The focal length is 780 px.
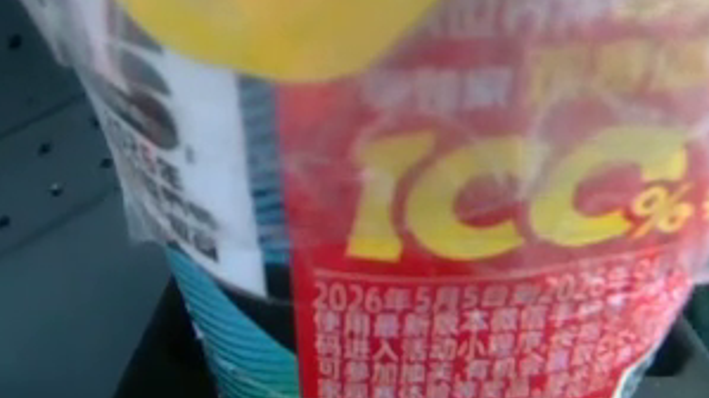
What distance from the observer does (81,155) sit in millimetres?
324

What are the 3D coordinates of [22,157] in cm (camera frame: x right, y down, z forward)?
(-13.0, -1.6, 30.1)

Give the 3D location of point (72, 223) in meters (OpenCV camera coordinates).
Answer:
(-0.123, 0.011, 0.337)

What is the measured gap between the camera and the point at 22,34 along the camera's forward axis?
27.3cm

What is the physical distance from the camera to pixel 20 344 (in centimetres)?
29.3

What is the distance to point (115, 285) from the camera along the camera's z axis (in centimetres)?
31.6

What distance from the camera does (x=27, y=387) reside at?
0.282 m

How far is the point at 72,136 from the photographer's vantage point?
314 mm

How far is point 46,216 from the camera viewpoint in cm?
32.7

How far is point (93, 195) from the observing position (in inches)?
13.43

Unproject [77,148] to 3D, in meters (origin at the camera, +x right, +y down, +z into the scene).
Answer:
(-0.115, -0.021, 0.320)

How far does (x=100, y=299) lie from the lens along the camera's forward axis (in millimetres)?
311
